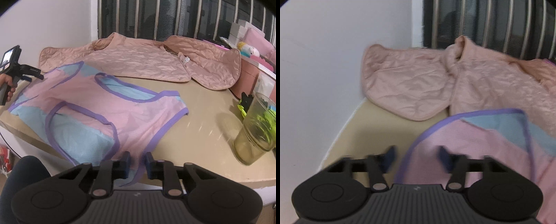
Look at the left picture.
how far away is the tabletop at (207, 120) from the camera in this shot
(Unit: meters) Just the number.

0.238

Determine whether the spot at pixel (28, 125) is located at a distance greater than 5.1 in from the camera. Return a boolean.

True

